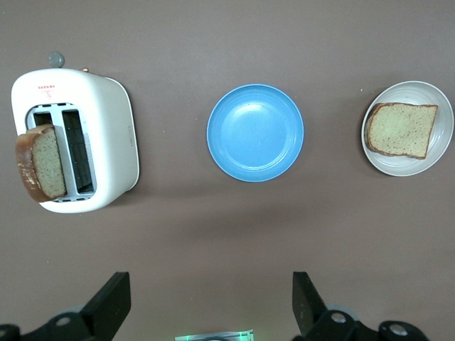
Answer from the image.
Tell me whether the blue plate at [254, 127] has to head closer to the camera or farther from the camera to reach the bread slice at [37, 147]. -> closer
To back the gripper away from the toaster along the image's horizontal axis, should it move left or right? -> right
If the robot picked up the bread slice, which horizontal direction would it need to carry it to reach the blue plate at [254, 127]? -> right
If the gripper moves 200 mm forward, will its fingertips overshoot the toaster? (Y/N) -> N
